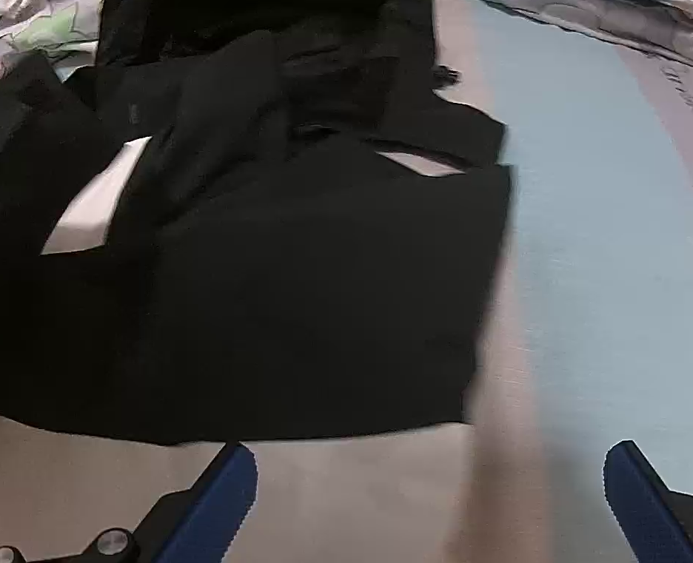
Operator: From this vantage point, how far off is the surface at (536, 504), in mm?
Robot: Somewhere near 147 millimeters.
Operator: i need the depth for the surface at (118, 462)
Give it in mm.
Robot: That's 166 millimeters.
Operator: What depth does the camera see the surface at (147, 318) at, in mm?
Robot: Somewhere near 203 millimeters.
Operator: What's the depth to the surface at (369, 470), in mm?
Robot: About 150 millimeters from the camera.
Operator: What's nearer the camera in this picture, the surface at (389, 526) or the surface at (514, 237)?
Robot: Closer: the surface at (389, 526)
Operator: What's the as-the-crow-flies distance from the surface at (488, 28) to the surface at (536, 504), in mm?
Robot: About 399 millimeters.
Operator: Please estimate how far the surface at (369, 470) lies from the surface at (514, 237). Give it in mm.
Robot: Straight line: 141 millimeters.
